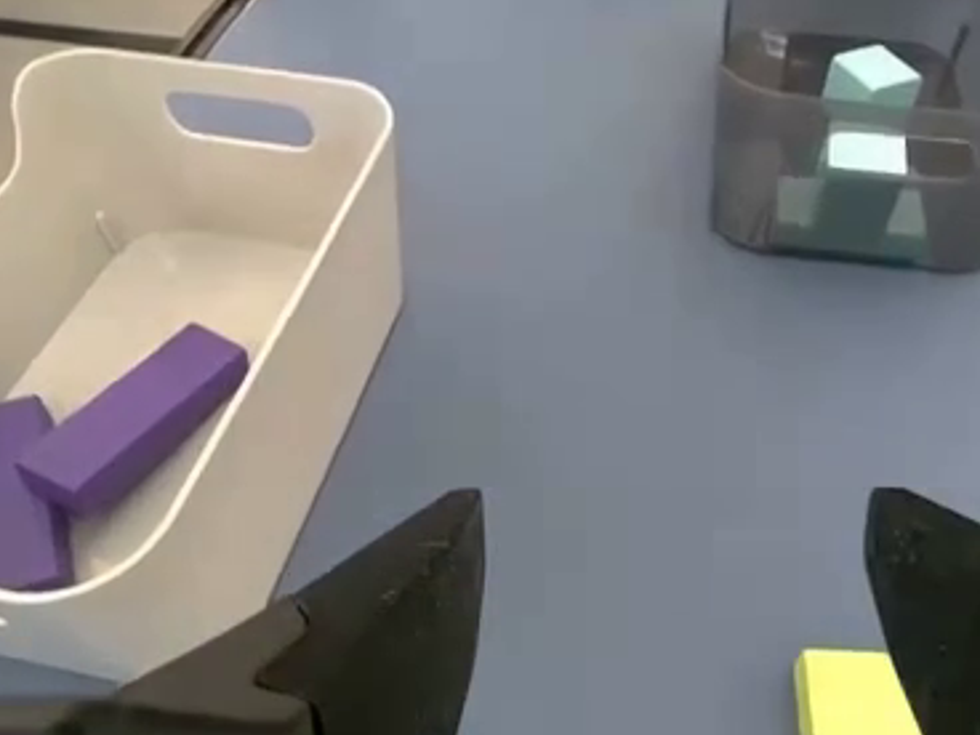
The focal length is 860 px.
<question>What direction, left or right, puts the gripper in line with the purple block at (134,424)?</question>
<answer>Left.</answer>
<question>Tell me how much farther the gripper must advance to line up with the purple block at (134,424).</question>
<answer>6.1 inches.</answer>
